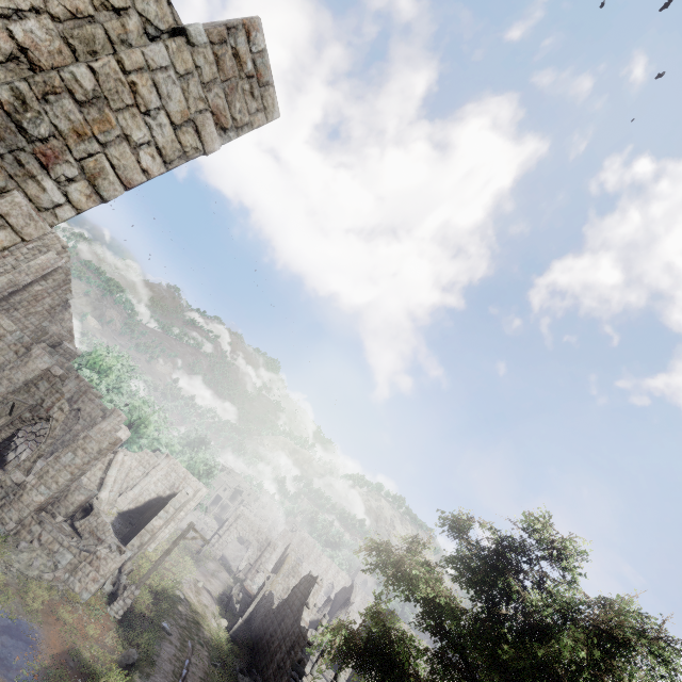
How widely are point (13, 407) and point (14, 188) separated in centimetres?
1708

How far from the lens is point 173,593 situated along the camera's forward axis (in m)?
23.8

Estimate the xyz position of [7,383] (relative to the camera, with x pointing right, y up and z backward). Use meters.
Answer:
(-17.14, -2.17, -17.55)

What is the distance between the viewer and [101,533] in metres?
20.6

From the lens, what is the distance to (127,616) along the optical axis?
17125 millimetres

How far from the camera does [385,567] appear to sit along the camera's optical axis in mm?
10867

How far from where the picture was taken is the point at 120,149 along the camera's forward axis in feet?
14.3

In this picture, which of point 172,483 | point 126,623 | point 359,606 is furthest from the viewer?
point 359,606

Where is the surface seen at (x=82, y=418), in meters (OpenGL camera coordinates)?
(-22.91, -6.85, -30.23)

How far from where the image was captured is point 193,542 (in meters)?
41.9

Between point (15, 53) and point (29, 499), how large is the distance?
1985 centimetres

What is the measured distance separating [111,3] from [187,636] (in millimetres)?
27404

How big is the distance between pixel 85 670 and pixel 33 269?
25300 mm

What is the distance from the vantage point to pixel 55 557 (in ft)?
51.7

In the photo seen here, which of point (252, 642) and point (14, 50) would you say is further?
point (252, 642)

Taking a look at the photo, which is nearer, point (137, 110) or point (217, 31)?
point (137, 110)

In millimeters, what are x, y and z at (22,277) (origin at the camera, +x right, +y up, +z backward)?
(-23189, 4622, -24859)

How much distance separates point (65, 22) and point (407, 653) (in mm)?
14893

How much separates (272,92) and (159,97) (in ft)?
6.46

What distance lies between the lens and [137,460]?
34438 millimetres

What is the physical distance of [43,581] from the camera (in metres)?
14.4

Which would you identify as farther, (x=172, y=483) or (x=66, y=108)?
(x=172, y=483)

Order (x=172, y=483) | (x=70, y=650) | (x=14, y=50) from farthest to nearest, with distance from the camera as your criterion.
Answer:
(x=172, y=483)
(x=70, y=650)
(x=14, y=50)
